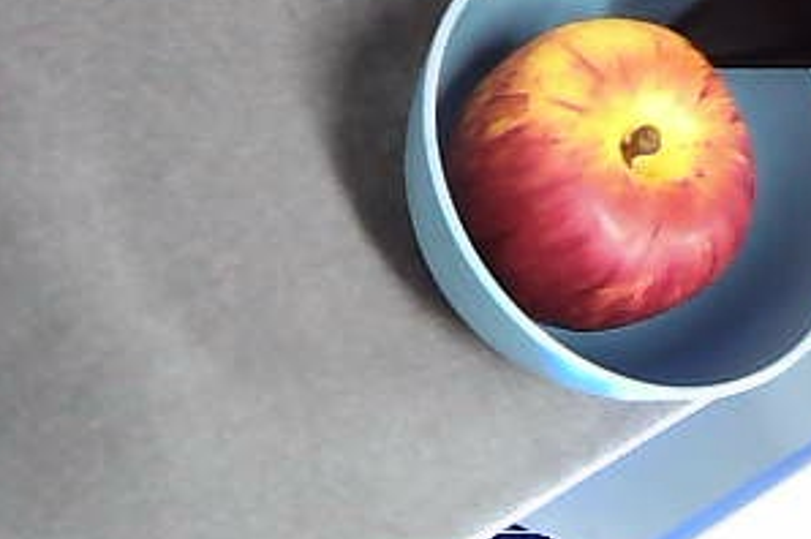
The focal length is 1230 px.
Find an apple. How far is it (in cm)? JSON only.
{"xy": [600, 159], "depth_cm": 27.7}
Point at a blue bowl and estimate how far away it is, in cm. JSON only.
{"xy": [730, 336], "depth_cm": 31.3}
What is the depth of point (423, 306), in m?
0.323
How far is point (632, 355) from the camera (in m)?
0.316
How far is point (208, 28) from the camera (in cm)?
31.6
